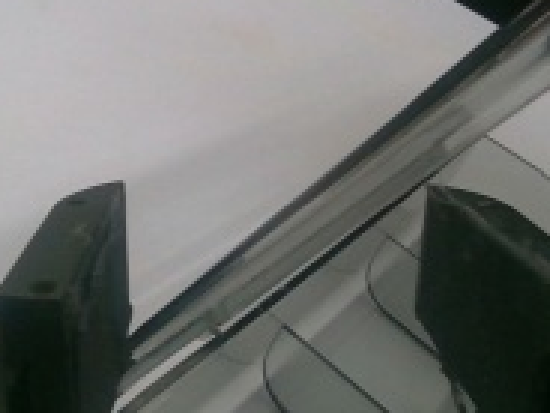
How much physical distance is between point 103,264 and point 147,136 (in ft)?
0.546

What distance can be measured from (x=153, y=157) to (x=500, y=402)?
0.175 m

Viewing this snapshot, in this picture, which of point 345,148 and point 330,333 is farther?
point 345,148

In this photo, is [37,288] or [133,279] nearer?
[37,288]

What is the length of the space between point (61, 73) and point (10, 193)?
0.078 metres

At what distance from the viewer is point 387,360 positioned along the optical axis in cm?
20.0

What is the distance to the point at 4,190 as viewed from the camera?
196 millimetres

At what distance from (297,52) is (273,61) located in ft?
0.077

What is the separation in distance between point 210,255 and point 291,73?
151mm

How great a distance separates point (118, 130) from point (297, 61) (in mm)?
132

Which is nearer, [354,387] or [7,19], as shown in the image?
[354,387]

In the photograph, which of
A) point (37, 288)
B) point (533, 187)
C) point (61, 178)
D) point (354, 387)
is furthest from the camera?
point (533, 187)

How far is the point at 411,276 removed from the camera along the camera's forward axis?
0.776 feet

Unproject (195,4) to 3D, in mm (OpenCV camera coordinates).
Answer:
(-44, -109, 352)

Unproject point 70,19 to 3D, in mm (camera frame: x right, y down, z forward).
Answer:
(-94, -86, 292)

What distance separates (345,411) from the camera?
178mm

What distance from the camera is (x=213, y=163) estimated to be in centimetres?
24.7

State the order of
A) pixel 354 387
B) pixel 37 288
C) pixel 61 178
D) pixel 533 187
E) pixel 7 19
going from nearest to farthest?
pixel 37 288 → pixel 354 387 → pixel 61 178 → pixel 533 187 → pixel 7 19

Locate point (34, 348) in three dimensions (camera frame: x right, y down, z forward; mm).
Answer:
(-27, 16, 70)

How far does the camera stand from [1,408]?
58 mm

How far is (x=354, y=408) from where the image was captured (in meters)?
0.181

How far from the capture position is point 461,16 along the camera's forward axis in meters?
0.501

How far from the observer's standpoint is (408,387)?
194mm
